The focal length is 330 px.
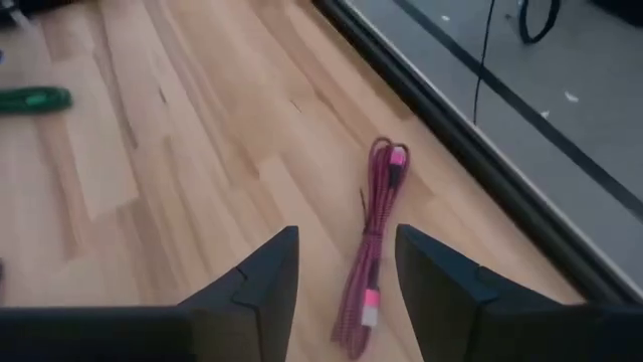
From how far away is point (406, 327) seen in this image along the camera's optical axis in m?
0.22

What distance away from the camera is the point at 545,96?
142.7 cm

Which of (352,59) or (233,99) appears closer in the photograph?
(233,99)

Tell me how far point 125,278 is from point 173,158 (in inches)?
4.14

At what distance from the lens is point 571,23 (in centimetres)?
166.0

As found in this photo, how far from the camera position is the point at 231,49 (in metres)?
0.35

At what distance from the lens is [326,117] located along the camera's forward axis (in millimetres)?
307

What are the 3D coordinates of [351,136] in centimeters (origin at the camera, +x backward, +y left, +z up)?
(-29.7, -2.9, 4.2)

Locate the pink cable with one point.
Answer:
(374, 241)

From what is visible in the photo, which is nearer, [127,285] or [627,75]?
[127,285]

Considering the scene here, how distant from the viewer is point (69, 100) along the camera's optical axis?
318 millimetres

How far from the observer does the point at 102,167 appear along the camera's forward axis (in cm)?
28.3

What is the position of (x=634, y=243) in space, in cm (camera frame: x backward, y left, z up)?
(-112.2, -109.7, -21.1)

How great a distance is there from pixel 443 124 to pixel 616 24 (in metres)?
2.10

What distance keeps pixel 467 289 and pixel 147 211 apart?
0.853 feet

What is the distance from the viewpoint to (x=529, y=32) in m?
1.60

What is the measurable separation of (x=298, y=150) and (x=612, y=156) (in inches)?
60.56
